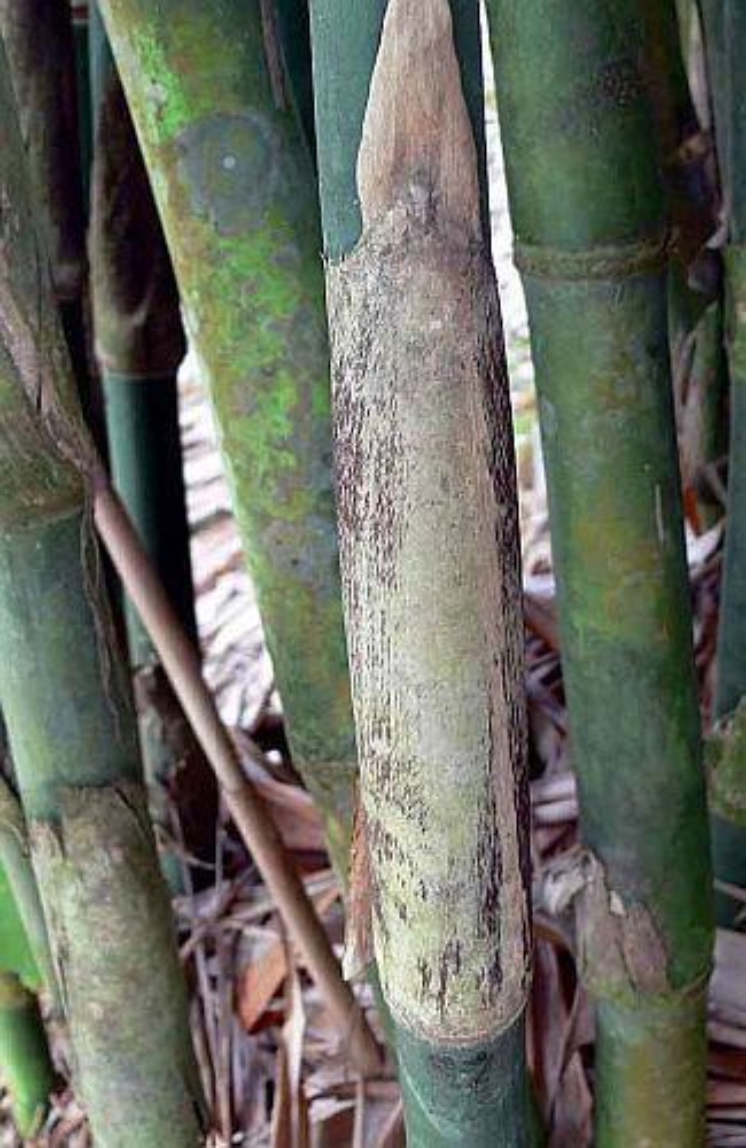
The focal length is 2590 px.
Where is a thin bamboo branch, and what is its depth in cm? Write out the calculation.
Pixel: (232, 774)
Opposite edges: (99, 476), (370, 1073)
Apparent size = √((370 - 99)² + (1073 - 476)²) = 656 px
Actual size ≈ 36.0 cm
Distance from the camera = focal length · actual size / apparent size = 2590 · 36.0 / 656 = 142.1 cm
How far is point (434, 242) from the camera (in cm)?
103.6
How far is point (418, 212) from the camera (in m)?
1.033
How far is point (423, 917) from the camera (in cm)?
112.5
